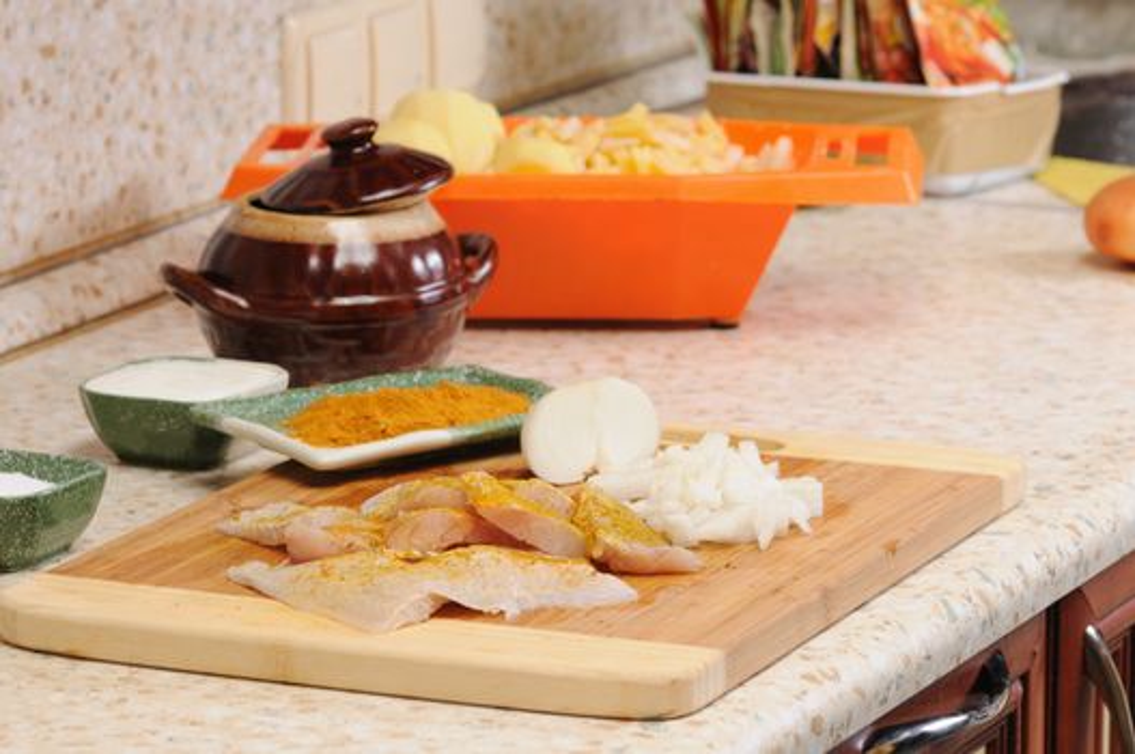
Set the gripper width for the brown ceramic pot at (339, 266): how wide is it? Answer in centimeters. Best guess: 13.7 cm.
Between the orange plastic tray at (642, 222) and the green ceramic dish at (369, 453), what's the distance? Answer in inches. Approximately 12.1 in.
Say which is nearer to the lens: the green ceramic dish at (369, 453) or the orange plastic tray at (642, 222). Going with the green ceramic dish.
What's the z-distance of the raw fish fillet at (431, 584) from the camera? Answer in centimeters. About 135.2 cm from the camera.
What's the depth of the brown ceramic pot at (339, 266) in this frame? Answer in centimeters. Approximately 162.2 cm.
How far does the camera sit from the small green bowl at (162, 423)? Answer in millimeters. Maybe 1558 mm.
